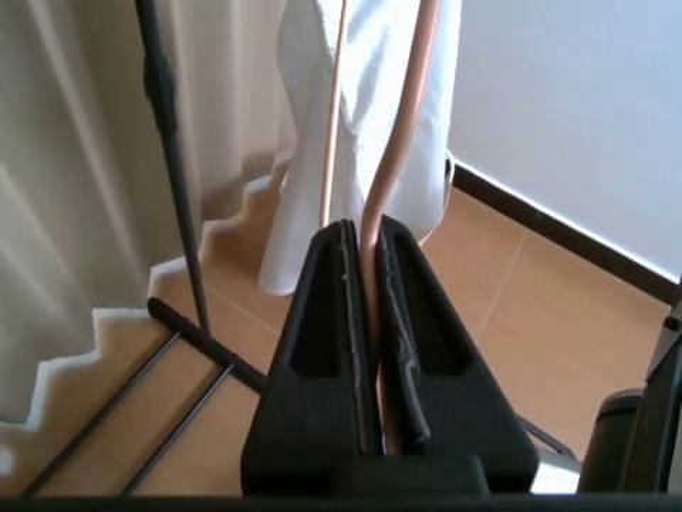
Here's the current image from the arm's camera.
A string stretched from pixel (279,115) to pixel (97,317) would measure 0.73 m.
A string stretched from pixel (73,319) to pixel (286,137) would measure 0.80 m.
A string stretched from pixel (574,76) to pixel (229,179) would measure 0.97 m.
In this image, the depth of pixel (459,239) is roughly 1.55 m.
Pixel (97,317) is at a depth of 1.15 m.
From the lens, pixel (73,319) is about 0.98 m away.
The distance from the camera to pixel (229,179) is 1.28 m.
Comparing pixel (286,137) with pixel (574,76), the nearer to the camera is pixel (574,76).
